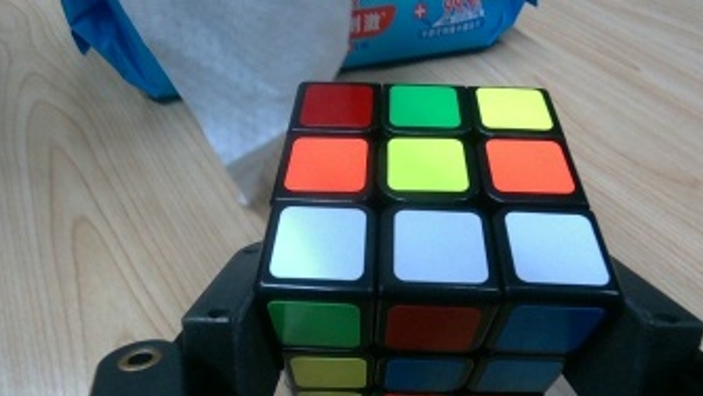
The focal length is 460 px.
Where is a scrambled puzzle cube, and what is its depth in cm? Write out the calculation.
Pixel: (438, 285)
Opposite edges: (264, 246), (609, 258)
Span in the image = sqrt((609 - 264)^2 + (258 - 246)^2) = 345 px
True span ≈ 5.2 cm
Distance = focal length * true span / span in the image = 460 * 5.2 / 345 = 6.9 cm
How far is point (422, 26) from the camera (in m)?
0.23
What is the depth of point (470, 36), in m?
0.24
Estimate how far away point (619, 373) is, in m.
0.07
